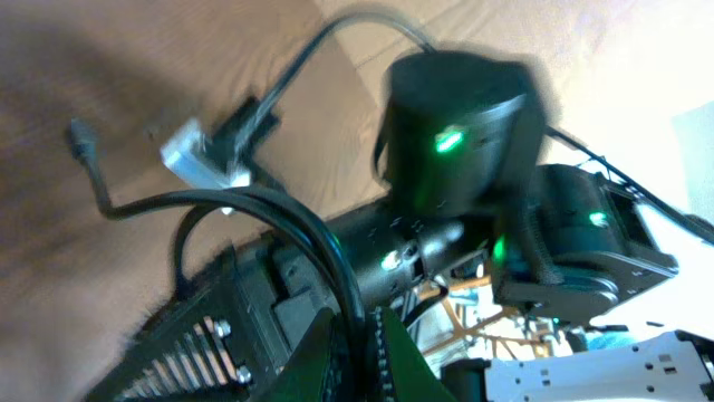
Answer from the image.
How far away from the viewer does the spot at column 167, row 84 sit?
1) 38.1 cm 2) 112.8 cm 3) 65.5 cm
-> 1
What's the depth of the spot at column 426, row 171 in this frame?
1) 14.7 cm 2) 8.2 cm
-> 1
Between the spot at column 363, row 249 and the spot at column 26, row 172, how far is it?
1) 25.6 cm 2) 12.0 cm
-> 1
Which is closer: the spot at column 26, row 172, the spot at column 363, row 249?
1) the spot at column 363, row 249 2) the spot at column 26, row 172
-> 1
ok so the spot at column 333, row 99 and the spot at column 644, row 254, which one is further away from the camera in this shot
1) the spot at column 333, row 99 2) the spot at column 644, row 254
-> 1
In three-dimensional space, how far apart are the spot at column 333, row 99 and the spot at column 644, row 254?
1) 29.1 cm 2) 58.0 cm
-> 2
